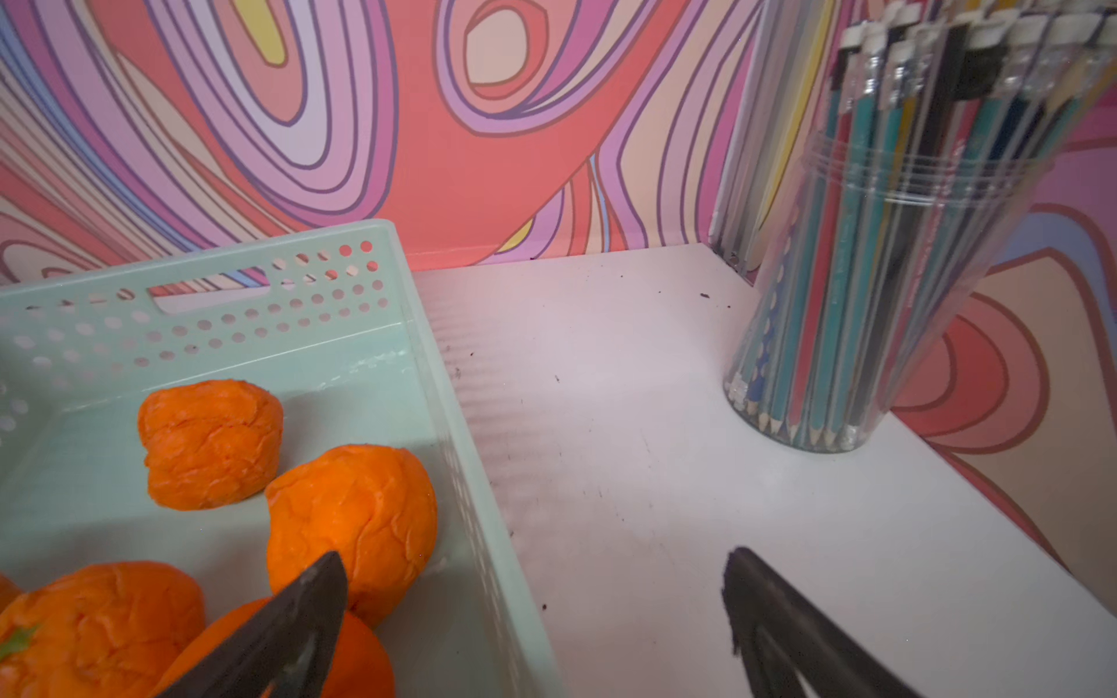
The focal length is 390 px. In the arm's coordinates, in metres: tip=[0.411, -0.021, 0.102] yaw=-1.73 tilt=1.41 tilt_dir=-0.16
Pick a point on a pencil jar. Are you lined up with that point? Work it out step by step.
Pencil jar: pixel (877, 301)
Spot straight below the gripper: (541, 593)
Gap right in the picture ≈ 0.148 m
Gap up in the picture ≈ 0.105 m
Picture right, in the arm's axes = (cos(yaw), sin(yaw)) = (cos(-1.73), sin(-1.73)) = (-0.159, -0.987)
Picture up, in the arm's axes = (-sin(yaw), cos(yaw)) = (0.987, -0.159)
Move = gap right × picture right + gap up × picture up = 0.148 × (-0.159, -0.987) + 0.105 × (0.987, -0.159) = (0.080, -0.163) m
New position = tip + move = (0.411, -0.021) + (0.080, -0.163) = (0.491, -0.184) m
Length of the move = √(0.080² + (-0.163)²) = 0.182 m
Lined up (within 0.02 m)? 0.182 ≥ 0.02, so no
